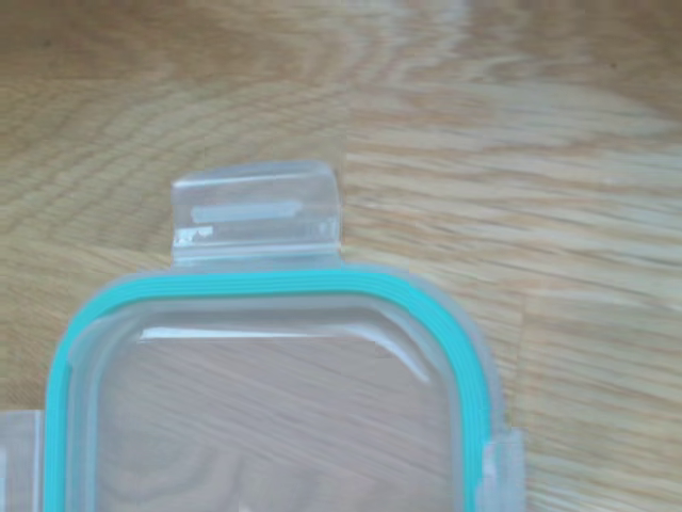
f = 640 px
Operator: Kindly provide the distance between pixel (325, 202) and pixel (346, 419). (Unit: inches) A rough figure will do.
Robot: Around 2 inches
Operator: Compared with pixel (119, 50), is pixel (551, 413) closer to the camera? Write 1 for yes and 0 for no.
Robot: 1
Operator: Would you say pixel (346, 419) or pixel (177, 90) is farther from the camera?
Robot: Pixel (177, 90)
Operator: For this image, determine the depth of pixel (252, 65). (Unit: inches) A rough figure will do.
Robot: Around 7 inches
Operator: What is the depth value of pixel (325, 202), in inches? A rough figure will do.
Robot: Around 7 inches
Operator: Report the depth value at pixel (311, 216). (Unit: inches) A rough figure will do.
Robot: Around 7 inches
